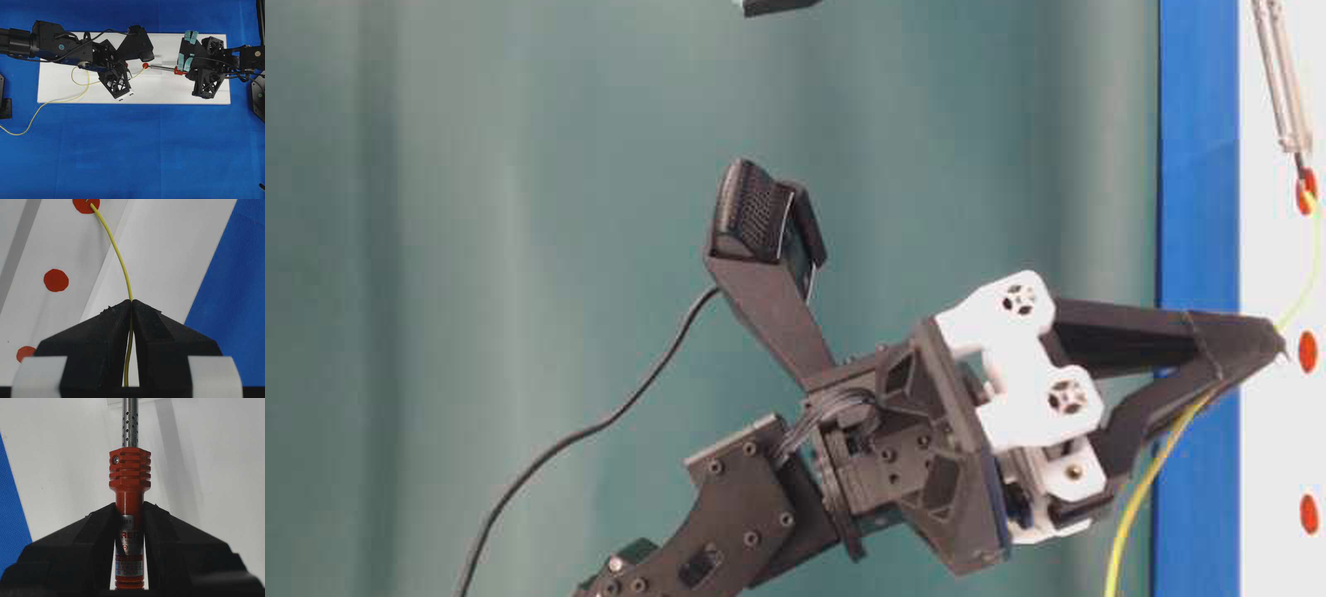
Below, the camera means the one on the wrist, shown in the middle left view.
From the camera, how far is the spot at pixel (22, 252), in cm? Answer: 18.1cm.
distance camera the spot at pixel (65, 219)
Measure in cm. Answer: 18.1cm.
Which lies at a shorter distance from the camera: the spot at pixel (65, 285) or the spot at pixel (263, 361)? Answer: The spot at pixel (65, 285).
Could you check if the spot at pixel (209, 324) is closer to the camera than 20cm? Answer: No.
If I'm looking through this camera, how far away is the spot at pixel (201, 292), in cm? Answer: 23.4cm.
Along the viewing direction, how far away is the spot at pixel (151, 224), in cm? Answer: 20.4cm.
